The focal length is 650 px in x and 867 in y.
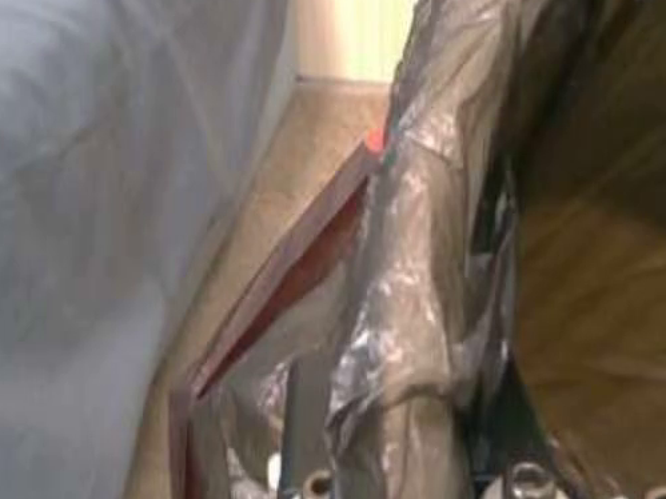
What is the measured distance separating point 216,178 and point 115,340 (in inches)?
7.12

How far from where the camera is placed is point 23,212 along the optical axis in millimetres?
340

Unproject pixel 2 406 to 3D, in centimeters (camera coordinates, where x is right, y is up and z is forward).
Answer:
(-16.3, -5.8, 31.4)

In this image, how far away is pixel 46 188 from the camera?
356mm

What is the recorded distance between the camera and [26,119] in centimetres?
35.3

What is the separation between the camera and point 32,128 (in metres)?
0.355

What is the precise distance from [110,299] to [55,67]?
0.107 m

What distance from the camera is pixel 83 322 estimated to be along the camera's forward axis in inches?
14.84

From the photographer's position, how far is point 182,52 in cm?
49.7

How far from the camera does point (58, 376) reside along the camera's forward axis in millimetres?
352

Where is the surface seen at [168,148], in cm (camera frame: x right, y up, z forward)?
(-11.9, 5.3, 47.5)

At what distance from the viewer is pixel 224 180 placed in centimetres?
57.3

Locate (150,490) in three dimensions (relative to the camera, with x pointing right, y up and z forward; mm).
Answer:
(-156, -154, 543)

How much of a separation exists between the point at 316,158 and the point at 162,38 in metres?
0.387

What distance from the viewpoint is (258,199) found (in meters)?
0.794

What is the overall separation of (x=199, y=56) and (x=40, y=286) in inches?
8.77
